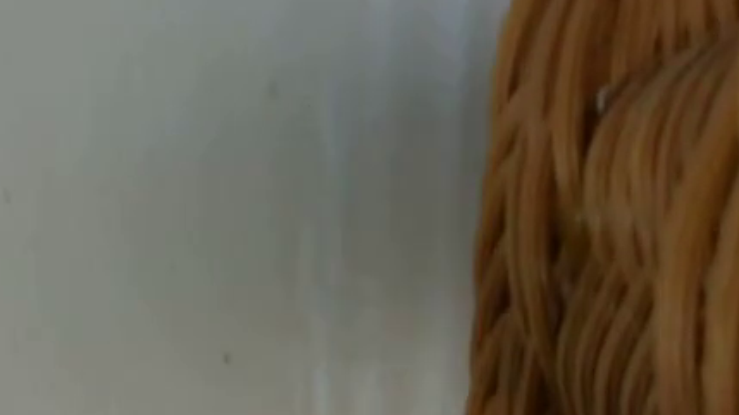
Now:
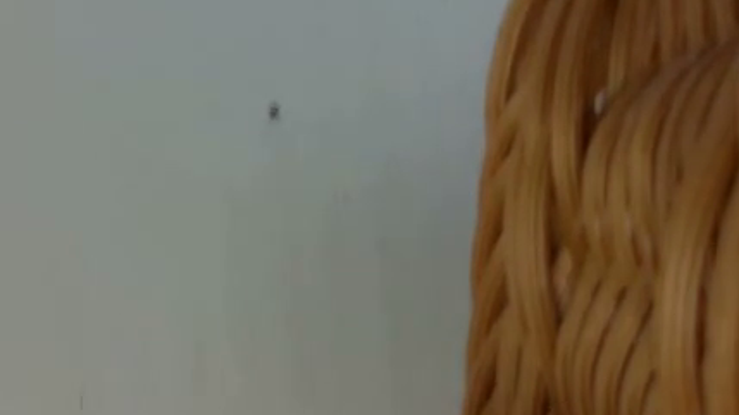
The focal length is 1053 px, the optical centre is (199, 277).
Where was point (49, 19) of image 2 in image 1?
out of view
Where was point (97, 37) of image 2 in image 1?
out of view
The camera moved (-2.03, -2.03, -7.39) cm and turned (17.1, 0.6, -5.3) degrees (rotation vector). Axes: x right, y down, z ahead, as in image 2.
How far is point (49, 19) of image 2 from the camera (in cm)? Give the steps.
In image 1: out of view, so can't triangulate
Depth by eye ≈ 21.0 cm
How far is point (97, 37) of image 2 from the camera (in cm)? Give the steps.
In image 1: out of view, so can't triangulate
Depth by eye ≈ 21.3 cm
